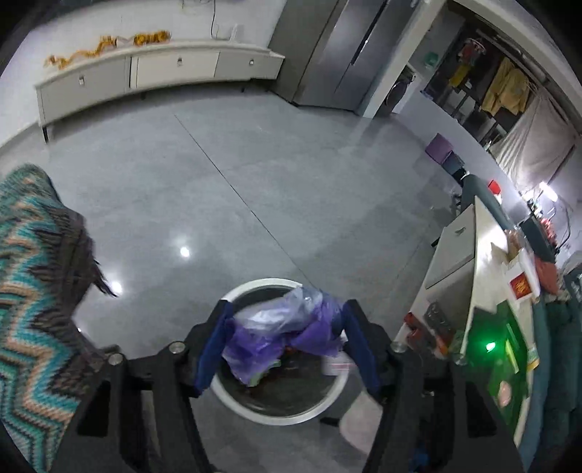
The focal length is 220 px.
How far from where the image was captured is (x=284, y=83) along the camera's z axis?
151.0 centimetres

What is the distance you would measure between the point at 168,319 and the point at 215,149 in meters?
0.781

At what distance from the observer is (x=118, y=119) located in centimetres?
86.7

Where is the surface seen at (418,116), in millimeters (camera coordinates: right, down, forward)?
(2026, -2009, 2615)

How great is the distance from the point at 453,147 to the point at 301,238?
3.285 metres

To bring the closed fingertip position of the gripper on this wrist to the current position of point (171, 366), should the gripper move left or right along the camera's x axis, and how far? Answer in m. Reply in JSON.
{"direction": "left", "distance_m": 0.040}

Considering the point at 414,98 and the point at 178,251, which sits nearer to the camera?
the point at 178,251

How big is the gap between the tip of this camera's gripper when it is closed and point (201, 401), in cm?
49.9

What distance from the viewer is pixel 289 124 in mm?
1348

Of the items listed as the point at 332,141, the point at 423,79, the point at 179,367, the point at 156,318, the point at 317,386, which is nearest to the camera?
the point at 179,367

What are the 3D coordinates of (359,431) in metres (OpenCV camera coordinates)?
(0.154, 0.401, 0.337)

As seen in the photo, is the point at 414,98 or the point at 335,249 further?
the point at 414,98

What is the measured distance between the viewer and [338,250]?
84.6 cm

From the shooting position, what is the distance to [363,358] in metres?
0.079

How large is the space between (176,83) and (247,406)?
1.670 metres

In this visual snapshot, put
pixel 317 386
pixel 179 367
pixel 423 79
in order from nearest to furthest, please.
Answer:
pixel 179 367
pixel 317 386
pixel 423 79

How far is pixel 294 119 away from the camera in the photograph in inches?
56.43

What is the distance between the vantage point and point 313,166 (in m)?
1.123

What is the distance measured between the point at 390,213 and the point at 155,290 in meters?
1.166

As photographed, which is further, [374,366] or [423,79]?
[423,79]

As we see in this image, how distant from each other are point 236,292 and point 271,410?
20.6cm

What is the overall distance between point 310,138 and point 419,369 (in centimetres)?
146.2

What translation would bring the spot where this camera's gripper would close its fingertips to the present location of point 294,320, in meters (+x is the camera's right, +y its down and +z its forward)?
(0.003, 0.000, -0.031)

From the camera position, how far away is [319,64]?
1.283m

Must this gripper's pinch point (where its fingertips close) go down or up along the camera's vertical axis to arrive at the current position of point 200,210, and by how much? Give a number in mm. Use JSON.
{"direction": "up", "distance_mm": 155}

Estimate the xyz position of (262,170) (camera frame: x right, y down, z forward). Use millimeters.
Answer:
(-115, -339, 964)

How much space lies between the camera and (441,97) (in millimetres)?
2252
